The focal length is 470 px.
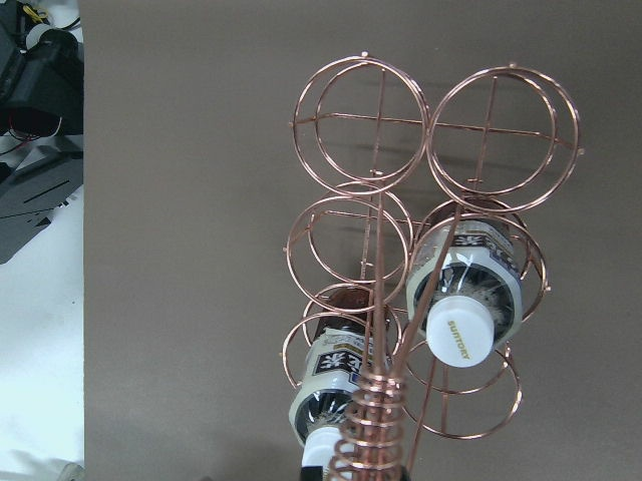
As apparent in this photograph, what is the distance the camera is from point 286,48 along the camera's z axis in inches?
17.23

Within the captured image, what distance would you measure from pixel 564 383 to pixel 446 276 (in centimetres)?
26.9

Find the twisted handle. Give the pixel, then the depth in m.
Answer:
(373,402), 0.198 m

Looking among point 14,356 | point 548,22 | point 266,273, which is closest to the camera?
point 548,22

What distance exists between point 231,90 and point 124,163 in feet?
0.451

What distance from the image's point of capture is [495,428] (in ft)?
1.545

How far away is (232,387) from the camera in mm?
515

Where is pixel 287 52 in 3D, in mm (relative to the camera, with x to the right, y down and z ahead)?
(-32, -179, 438)

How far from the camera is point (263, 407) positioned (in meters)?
0.514

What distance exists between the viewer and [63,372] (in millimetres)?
656

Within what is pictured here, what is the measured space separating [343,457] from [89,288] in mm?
421

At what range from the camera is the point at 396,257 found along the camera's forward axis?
45.8 cm

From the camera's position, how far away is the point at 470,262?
27.1 centimetres

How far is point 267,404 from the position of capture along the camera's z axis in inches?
20.18

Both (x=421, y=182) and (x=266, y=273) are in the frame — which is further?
(x=266, y=273)

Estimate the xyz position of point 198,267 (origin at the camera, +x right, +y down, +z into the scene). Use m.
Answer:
(-0.131, 0.025, 0.495)

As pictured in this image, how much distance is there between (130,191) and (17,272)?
286mm

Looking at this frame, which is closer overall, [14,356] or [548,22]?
[548,22]
